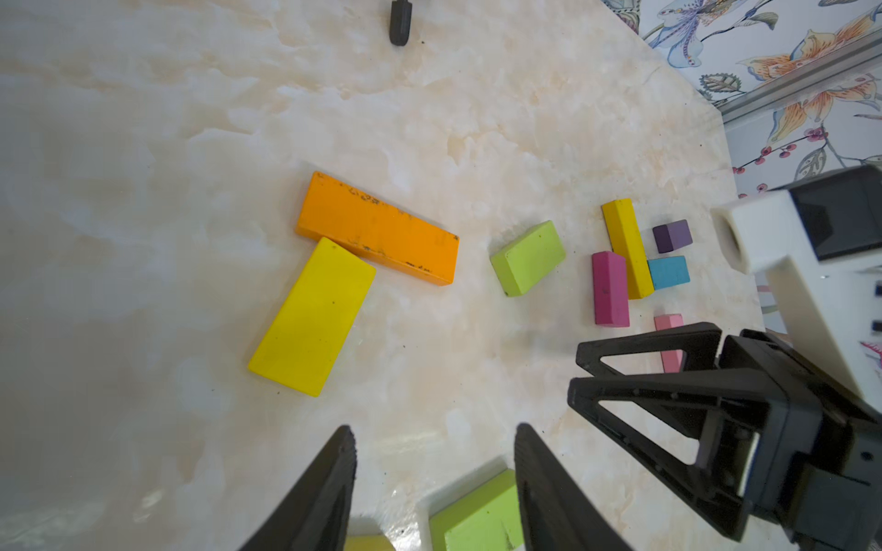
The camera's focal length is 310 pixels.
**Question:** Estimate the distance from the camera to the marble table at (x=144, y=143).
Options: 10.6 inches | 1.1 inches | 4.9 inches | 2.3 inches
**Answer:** 4.9 inches

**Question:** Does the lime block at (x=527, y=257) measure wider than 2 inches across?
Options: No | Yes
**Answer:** No

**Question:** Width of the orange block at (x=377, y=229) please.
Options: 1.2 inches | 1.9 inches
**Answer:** 1.2 inches

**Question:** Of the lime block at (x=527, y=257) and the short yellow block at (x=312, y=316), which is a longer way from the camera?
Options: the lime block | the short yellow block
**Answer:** the lime block

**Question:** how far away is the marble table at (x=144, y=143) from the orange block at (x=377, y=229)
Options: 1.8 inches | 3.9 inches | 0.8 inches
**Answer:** 3.9 inches

